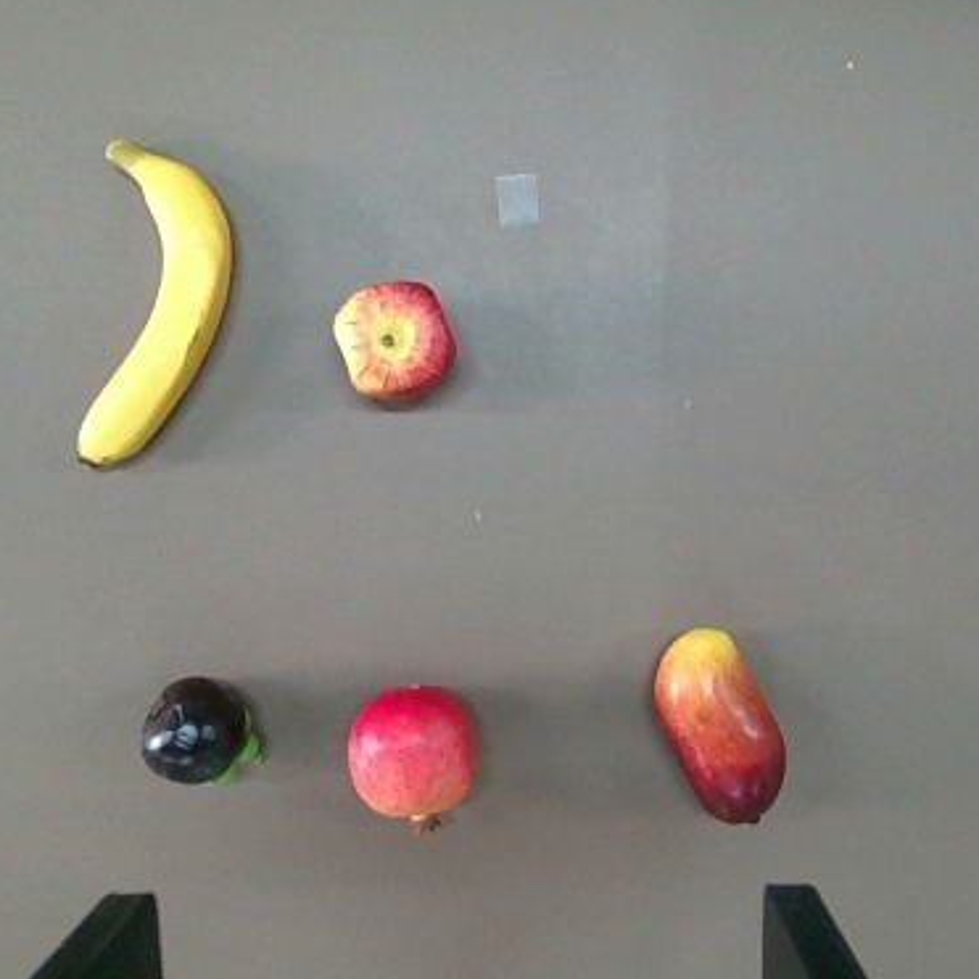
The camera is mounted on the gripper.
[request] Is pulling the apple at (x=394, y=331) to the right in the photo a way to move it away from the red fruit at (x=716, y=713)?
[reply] no
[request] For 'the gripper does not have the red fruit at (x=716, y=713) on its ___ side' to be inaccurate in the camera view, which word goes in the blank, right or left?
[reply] right
